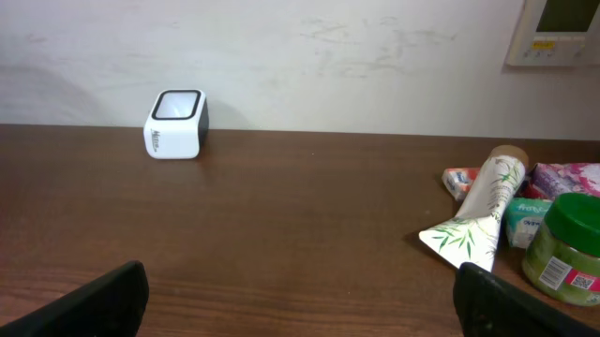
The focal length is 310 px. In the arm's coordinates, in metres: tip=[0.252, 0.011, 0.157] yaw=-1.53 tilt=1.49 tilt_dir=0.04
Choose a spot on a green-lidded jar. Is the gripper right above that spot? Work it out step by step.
Green-lidded jar: at (561, 262)
Going straight down, the gripper lands: below the picture
Error right in the picture ≈ 0.232 m
Error up in the picture ≈ 0.129 m
Picture right, in the arm's axes = (cos(yaw), sin(yaw)) = (cos(-1.53), sin(-1.53)) = (0.041, -0.999)
Picture up, in the arm's axes = (-sin(yaw), cos(yaw)) = (0.999, 0.041)
Move = error right × picture right + error up × picture up = 0.232 × (0.041, -0.999) + 0.129 × (0.999, 0.041) = (0.138, -0.226) m
Target = tip + move = (0.252, 0.011) + (0.138, -0.226) = (0.390, -0.215) m
Distance to move = √(0.138² + (-0.226)²) = 0.265 m
Lined up (within 0.02 m)? 0.265 ≥ 0.02, so no
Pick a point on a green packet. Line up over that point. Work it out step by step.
Green packet: at (526, 211)
Going straight down, the gripper lands: below the picture
Error right in the picture ≈ 0.268 m
Error up in the picture ≈ 0.221 m
Picture right, in the arm's axes = (cos(yaw), sin(yaw)) = (cos(-1.53), sin(-1.53)) = (0.041, -0.999)
Picture up, in the arm's axes = (-sin(yaw), cos(yaw)) = (0.999, 0.041)
Move = error right × picture right + error up × picture up = 0.268 × (0.041, -0.999) + 0.221 × (0.999, 0.041) = (0.232, -0.259) m
Target = tip + move = (0.252, 0.011) + (0.232, -0.259) = (0.484, -0.248) m
Distance to move = √(0.232² + (-0.259)²) = 0.348 m
Lined up before the move (within 0.02 m)? 0.348 ≥ 0.02, so no
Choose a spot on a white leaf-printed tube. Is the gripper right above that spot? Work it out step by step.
White leaf-printed tube: at (461, 239)
Going straight down, the gripper lands: below the picture
Error right in the picture ≈ 0.169 m
Error up in the picture ≈ 0.174 m
Picture right, in the arm's axes = (cos(yaw), sin(yaw)) = (cos(-1.53), sin(-1.53)) = (0.041, -0.999)
Picture up, in the arm's axes = (-sin(yaw), cos(yaw)) = (0.999, 0.041)
Move = error right × picture right + error up × picture up = 0.169 × (0.041, -0.999) + 0.174 × (0.999, 0.041) = (0.181, -0.162) m
Target = tip + move = (0.252, 0.011) + (0.181, -0.162) = (0.433, -0.151) m
Distance to move = √(0.181² + (-0.162)²) = 0.243 m
Lined up (within 0.02 m)? 0.243 ≥ 0.02, so no
